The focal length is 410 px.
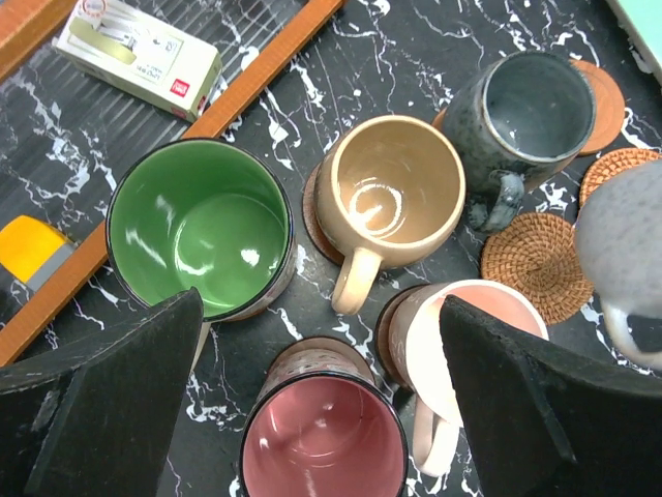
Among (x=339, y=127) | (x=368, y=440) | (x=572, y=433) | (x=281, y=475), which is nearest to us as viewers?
(x=572, y=433)

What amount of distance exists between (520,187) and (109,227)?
0.253 metres

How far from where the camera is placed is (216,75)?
1.117 ft

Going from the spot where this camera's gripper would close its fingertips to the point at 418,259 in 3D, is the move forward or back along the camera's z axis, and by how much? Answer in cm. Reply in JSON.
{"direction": "forward", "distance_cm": 11.8}

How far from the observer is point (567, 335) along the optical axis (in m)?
0.341

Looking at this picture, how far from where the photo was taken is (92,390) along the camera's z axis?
0.081m

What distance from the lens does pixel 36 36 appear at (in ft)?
0.644

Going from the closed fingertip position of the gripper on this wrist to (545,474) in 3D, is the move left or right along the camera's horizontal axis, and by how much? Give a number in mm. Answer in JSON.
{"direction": "right", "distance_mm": 44}

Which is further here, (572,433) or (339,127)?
(339,127)

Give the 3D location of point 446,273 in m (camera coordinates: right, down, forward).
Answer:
(0.104, 0.019, 0.344)

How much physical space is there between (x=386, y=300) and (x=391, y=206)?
78mm

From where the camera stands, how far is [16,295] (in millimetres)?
325

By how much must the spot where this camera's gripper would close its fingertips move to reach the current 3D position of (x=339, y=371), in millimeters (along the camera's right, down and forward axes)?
(10, 44, 64)

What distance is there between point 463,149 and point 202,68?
0.209 meters

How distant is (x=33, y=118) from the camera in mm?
345

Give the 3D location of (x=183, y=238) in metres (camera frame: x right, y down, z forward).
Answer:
(-0.108, -0.010, 0.314)

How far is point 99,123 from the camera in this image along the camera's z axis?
13.63 inches

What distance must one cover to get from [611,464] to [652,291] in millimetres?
213

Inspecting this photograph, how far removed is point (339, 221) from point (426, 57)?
0.214 m

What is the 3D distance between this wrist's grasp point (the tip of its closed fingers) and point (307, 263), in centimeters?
19.1

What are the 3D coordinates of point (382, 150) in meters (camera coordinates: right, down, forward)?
(0.041, -0.071, 0.286)

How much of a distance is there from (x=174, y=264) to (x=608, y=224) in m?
0.290

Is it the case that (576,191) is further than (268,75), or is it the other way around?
(576,191)

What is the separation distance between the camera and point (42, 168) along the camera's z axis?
340 mm

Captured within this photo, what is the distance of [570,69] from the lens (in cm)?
27.2

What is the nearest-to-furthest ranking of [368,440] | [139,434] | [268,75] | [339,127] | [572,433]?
[572,433]
[139,434]
[368,440]
[268,75]
[339,127]

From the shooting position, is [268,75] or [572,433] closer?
[572,433]
